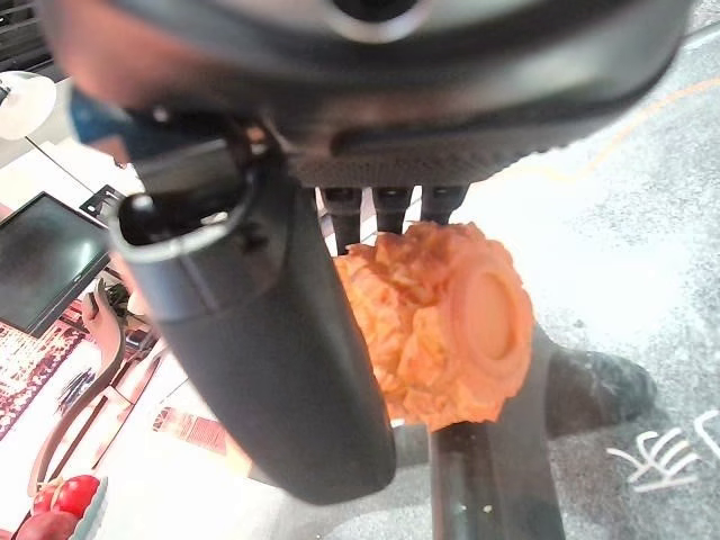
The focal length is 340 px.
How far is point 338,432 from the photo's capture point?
63 millimetres

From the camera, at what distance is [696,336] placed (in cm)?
10.6

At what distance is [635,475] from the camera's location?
10.2 cm

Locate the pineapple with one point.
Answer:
[439, 321]

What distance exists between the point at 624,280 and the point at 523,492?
0.296 feet

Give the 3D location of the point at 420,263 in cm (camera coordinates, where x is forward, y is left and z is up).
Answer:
(9.9, -1.9, 0.5)

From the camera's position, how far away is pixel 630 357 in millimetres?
119

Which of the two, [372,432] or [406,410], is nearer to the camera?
[372,432]

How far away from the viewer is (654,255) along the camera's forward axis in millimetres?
129

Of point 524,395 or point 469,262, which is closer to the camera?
point 469,262

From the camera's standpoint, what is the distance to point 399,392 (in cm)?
9.6

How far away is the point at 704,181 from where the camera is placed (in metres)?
0.128

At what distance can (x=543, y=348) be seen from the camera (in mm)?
147

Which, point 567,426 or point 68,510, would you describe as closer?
point 567,426

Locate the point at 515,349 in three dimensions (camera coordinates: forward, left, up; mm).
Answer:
(108, -52, -23)

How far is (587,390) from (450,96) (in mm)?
127

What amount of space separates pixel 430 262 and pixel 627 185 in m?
0.124

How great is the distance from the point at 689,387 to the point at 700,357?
1.0cm
